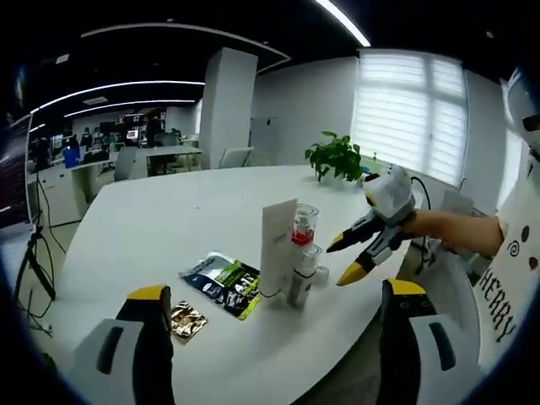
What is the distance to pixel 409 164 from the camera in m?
1.797

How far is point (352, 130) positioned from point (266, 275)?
8.710ft

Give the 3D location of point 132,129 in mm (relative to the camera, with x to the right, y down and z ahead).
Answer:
(-3644, -1867, 3208)

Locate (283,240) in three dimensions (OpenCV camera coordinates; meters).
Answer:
(0.012, 0.050, 0.229)

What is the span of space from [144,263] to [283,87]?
371.4cm

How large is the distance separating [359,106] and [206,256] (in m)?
2.728

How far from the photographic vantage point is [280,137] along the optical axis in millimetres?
3323

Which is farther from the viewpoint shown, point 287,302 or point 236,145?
point 236,145

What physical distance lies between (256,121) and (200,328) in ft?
13.069

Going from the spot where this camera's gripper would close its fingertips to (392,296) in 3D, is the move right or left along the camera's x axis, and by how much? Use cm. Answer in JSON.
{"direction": "right", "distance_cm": 7.1}

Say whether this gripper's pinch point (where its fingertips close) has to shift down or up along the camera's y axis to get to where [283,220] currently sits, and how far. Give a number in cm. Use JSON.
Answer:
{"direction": "up", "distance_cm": 2.8}

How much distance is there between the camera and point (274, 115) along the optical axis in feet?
10.952

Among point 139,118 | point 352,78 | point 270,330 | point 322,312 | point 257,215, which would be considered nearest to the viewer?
point 270,330

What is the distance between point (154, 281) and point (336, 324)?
13.36 inches

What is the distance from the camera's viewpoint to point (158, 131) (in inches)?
118.91

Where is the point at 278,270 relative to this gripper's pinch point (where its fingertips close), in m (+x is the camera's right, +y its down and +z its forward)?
(0.009, 0.046, 0.116)

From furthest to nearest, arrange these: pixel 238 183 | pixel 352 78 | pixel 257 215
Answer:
1. pixel 352 78
2. pixel 238 183
3. pixel 257 215

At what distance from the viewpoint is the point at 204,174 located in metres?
1.037

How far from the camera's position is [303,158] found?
303.7 cm

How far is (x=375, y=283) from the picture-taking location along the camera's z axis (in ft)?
1.062

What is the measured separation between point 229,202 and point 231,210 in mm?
73

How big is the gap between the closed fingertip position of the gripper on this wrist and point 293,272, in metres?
0.148

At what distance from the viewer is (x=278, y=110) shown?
10.614 ft

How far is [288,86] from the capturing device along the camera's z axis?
296.5cm

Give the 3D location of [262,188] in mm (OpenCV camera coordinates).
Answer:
(-55, -68, 879)

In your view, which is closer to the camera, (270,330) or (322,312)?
(270,330)

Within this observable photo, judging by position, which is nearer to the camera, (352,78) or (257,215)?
(257,215)
